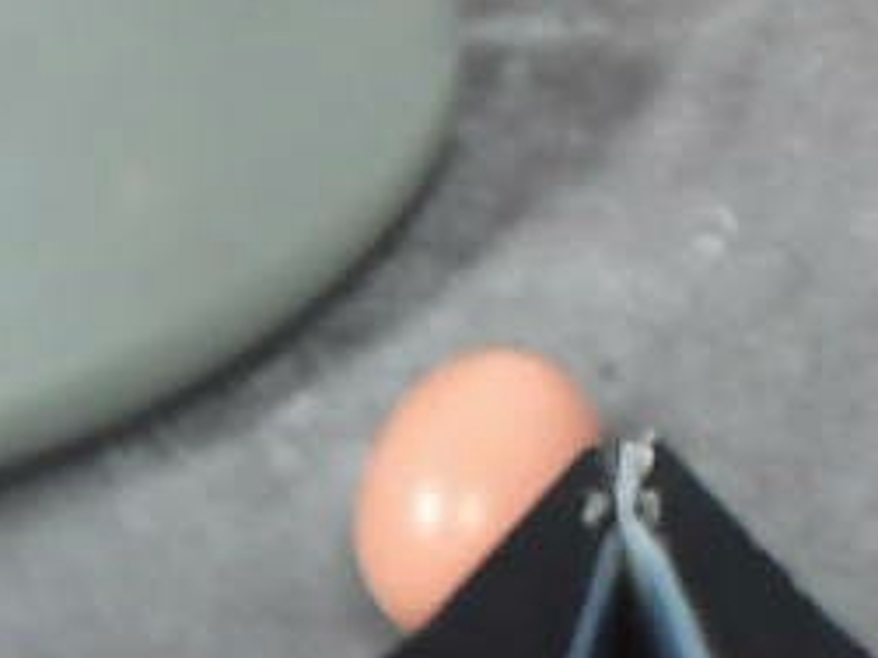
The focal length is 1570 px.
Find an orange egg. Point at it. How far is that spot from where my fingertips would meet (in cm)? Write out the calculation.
Where the fingertips would meet: at (624, 484), depth ≈ 13.4 cm
Orange egg: at (484, 432), depth ≈ 28.3 cm
Ahead = object depth - fingertip depth = 28.3 - 13.4 = 14.9 cm
Right of the fingertips ≈ -2.5 cm
Down from the fingertips ≈ 2.0 cm
Distance = √(ahead² + right² + down²) = √(14.9² + (-2.5)² + 2.0²) = 15.2 cm
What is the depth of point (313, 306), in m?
0.40
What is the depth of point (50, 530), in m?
0.34
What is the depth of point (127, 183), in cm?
32.1
